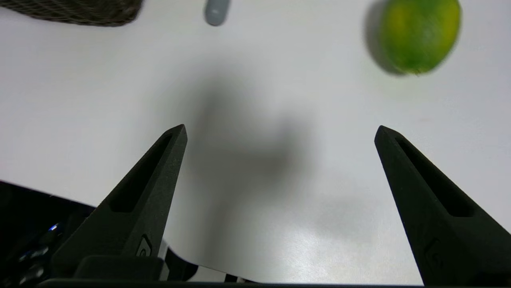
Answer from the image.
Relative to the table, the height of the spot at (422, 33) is 6 centimetres.
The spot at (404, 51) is 4 centimetres above the table.
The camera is 26 centimetres above the table.
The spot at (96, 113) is 0 centimetres above the table.
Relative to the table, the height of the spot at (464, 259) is 18 centimetres.
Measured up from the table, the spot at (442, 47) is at 6 centimetres.
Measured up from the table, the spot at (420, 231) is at 16 centimetres.
